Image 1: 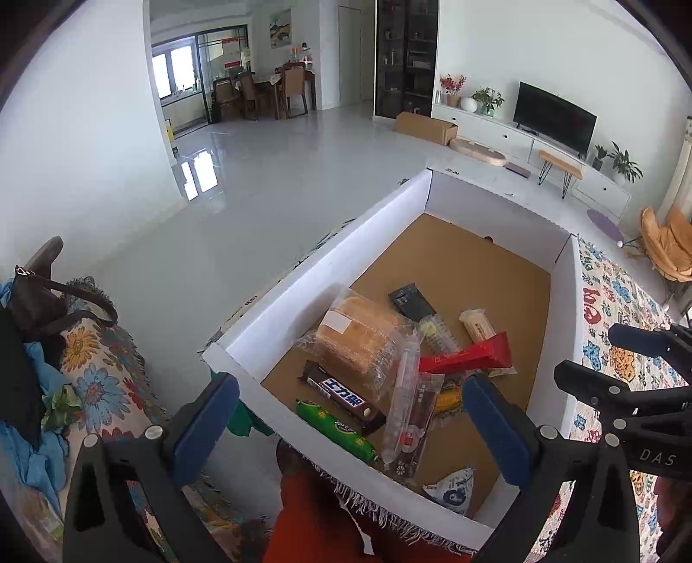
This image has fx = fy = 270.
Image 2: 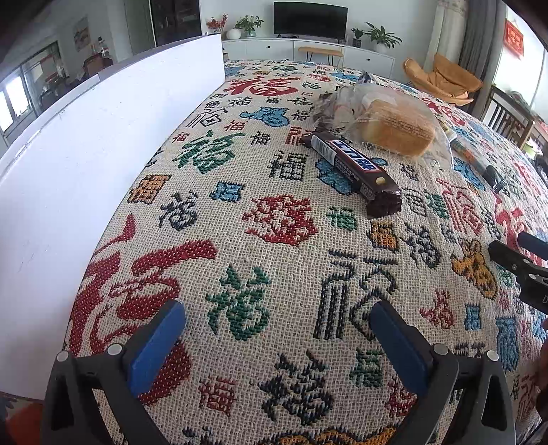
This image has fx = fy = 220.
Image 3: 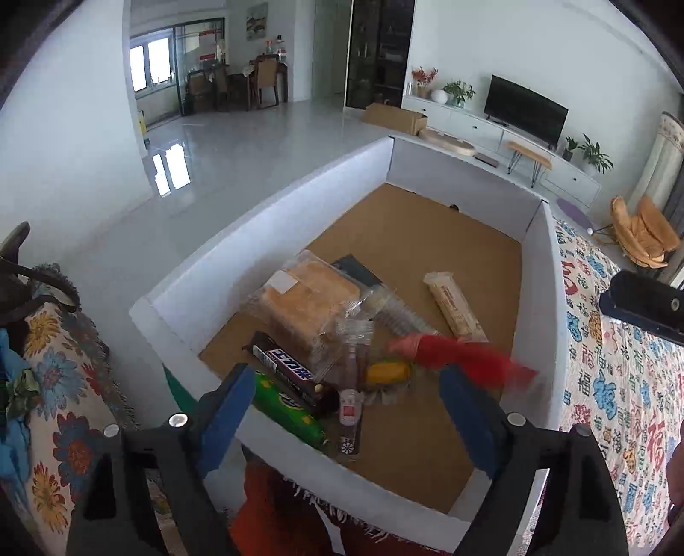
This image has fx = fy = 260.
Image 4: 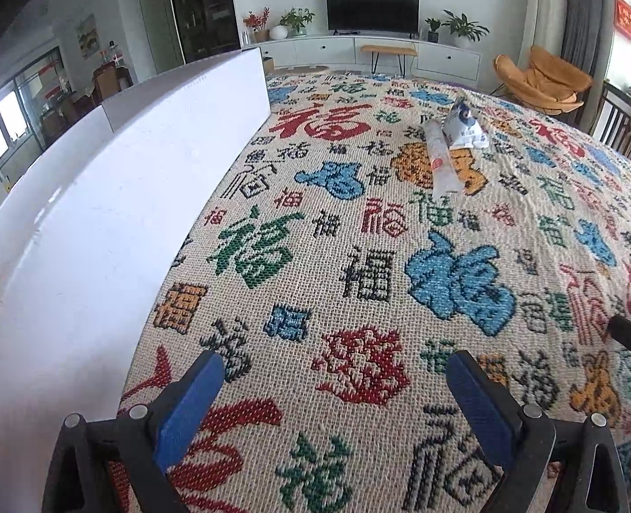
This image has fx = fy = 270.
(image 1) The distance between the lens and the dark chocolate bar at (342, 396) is 26.3 cm.
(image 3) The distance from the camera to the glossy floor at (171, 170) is 169.4 cm.
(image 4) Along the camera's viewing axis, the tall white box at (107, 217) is 11.6 cm out.
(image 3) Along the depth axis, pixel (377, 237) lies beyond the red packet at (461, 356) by 17.5 cm.
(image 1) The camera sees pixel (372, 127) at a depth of 266.0 cm.
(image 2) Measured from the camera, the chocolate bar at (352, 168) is 15.2 cm away.
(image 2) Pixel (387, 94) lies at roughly 17.3 cm from the camera.
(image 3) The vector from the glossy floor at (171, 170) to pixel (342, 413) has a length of 240.5 cm.
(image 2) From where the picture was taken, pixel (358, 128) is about 19.8 cm away.
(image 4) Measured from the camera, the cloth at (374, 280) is 15.8 cm away.
